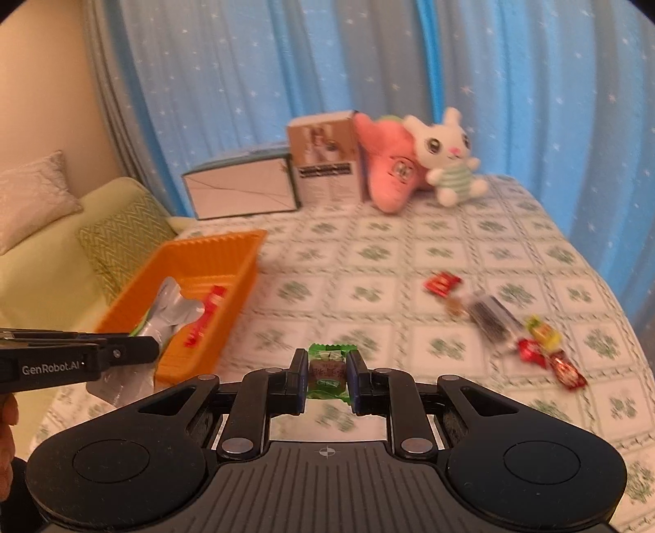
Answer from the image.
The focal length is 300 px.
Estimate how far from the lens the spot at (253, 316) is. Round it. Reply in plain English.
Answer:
The spot at (253, 316) sits about 0.41m away.
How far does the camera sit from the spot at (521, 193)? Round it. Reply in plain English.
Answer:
That's 0.56m.
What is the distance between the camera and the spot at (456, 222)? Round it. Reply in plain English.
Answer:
0.50m.
